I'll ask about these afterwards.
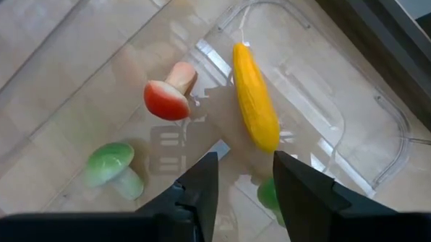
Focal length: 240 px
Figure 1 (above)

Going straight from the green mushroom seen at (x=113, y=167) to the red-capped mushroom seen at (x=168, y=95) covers 4.8 centimetres.
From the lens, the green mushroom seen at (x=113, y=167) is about 12.6 centimetres away.
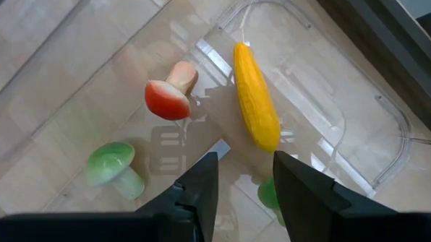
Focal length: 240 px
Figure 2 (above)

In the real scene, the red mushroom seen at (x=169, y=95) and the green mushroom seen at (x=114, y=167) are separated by 4.8 centimetres, point to point.
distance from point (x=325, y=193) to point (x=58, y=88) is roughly 16.3 centimetres
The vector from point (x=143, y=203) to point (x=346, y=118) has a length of 14.2 centimetres.
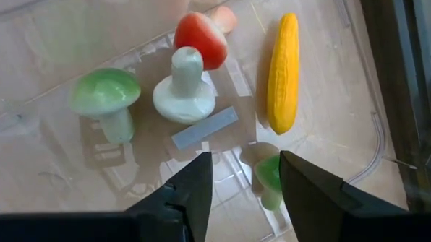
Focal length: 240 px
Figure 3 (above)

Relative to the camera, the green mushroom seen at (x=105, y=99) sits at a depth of 9.7 centimetres.
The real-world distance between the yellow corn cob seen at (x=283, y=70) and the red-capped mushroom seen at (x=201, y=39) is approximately 4.8 centimetres.
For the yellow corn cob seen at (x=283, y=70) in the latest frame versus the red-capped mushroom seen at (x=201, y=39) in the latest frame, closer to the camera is the red-capped mushroom.
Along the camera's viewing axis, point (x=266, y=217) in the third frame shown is 15.7 centimetres out.
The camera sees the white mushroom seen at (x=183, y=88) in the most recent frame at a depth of 10.5 centimetres.
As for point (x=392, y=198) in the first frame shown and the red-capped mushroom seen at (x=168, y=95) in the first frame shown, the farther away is point (x=392, y=198) in the first frame shown.
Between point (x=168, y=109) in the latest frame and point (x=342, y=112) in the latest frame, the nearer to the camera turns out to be point (x=168, y=109) in the latest frame.
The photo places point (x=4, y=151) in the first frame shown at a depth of 15.4 centimetres.
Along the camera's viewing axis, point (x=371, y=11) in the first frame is 12.8 centimetres out.
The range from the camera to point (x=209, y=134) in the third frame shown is 13.8 centimetres.
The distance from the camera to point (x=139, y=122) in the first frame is 15.1 centimetres.
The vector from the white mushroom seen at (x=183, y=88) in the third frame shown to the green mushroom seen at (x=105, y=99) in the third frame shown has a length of 3.2 centimetres.
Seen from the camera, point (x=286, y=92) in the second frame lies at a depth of 14.8 centimetres.
